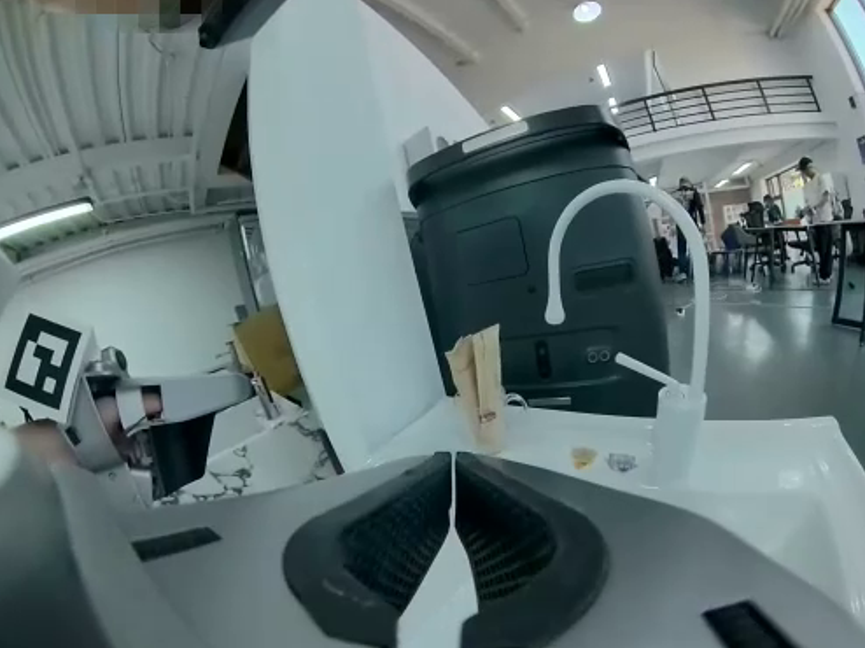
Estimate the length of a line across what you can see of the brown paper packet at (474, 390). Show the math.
True size ~ 6.5 cm
Endpoints: (457, 392), (502, 388)
Apparent size = sqrt((502 - 457)**2 + (392 - 388)**2) = 45 px
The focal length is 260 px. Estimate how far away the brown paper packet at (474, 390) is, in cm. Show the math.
Distance from the camera = focal length * true size / apparent size = 260 * 6.5 / 45 = 37.6 cm
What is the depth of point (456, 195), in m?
0.55
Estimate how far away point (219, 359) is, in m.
2.60
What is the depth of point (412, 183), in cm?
53.4
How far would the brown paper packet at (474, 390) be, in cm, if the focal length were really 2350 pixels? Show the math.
Distance from the camera = focal length * true size / apparent size = 2350 * 6.5 / 45 = 339.4 cm
